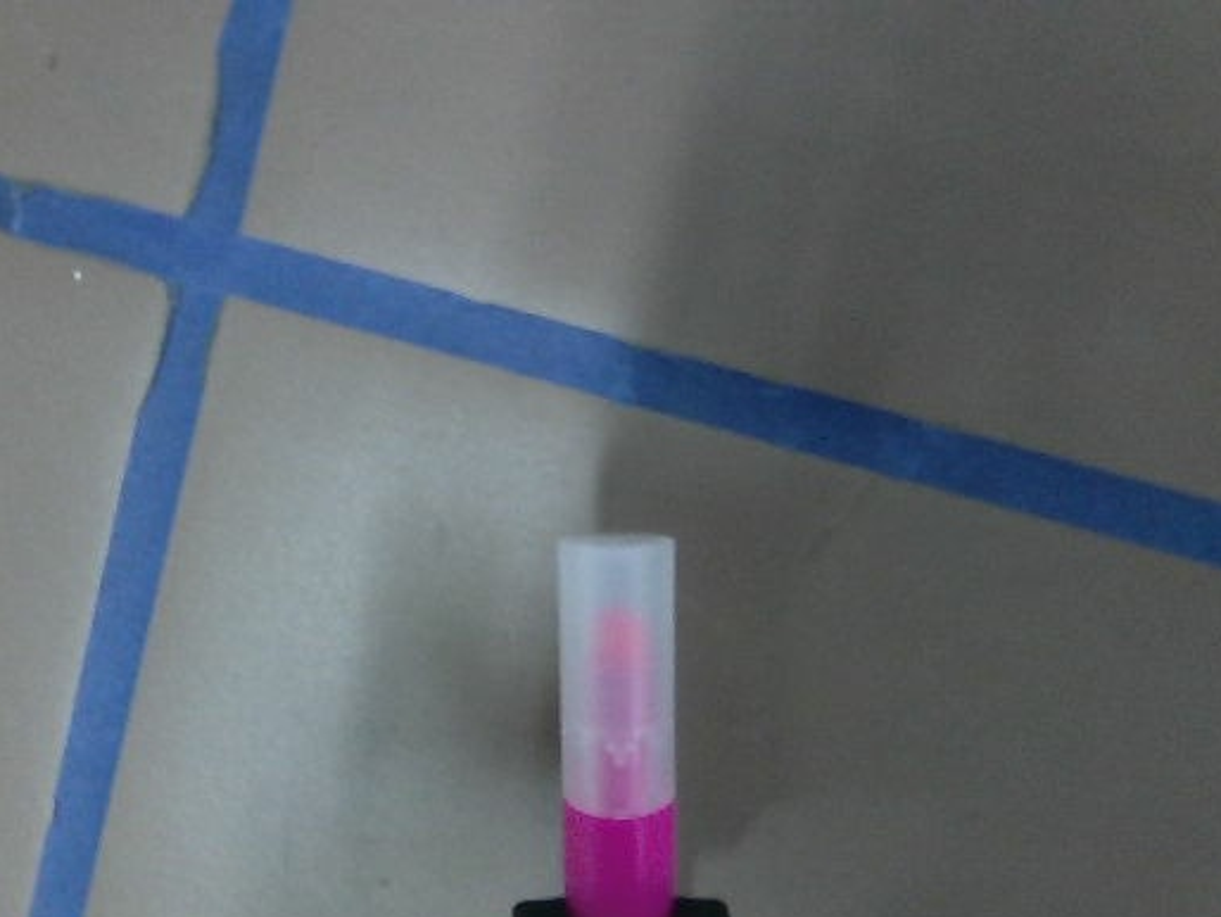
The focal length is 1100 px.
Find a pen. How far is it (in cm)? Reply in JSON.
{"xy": [614, 576], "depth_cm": 15.0}
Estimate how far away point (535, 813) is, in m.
0.194
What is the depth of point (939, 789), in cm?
18.7
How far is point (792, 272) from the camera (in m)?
0.175
